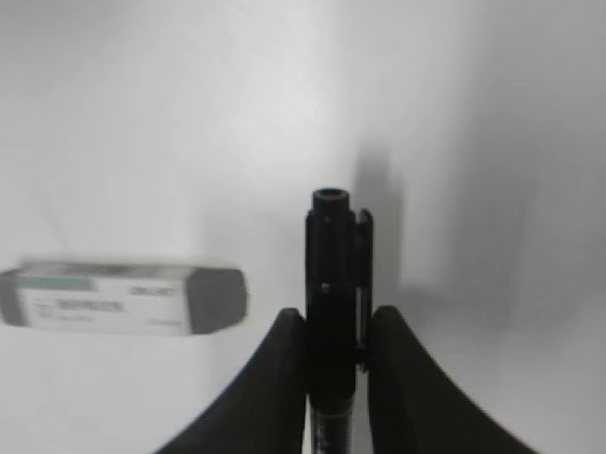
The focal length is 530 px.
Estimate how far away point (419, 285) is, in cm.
13.9
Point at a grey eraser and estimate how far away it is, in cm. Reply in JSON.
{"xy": [122, 297], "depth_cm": 13.7}
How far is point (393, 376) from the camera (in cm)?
8.9
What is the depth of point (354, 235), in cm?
10.5
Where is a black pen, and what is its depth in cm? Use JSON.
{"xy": [331, 243], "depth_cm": 10.1}
